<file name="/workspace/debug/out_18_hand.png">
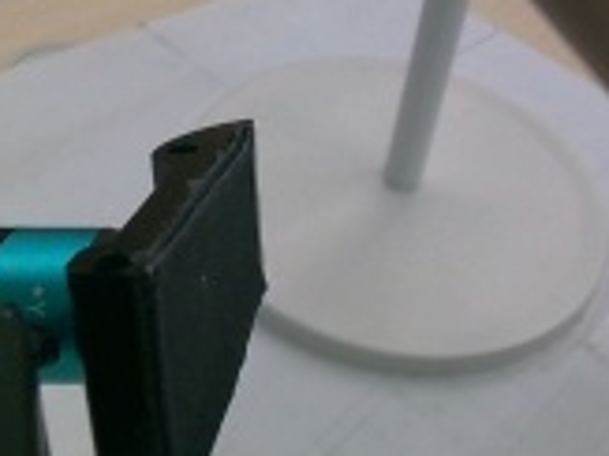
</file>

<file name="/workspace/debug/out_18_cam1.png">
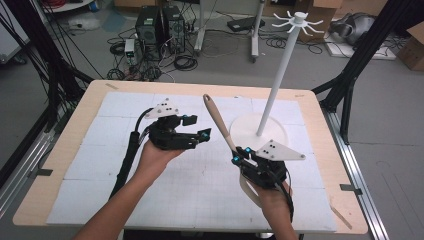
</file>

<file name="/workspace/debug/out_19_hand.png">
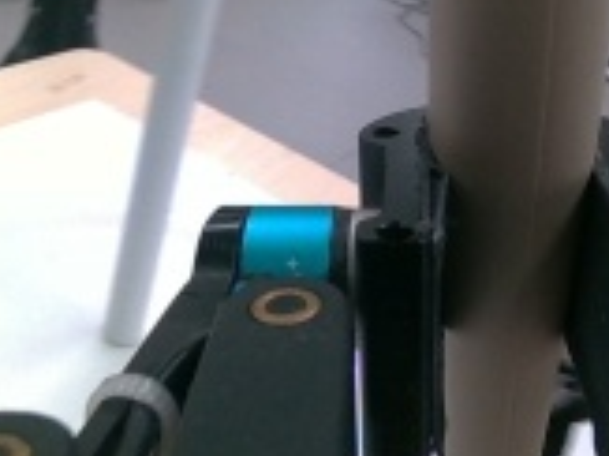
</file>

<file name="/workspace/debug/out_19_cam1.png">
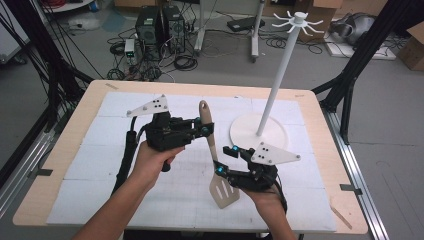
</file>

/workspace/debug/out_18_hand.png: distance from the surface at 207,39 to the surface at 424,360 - 9.8 inches
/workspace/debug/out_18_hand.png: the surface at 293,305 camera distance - 13.1 inches
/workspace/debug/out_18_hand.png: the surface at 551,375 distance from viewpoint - 13.2 inches
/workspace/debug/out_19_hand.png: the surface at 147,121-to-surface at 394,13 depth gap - 110.7 inches
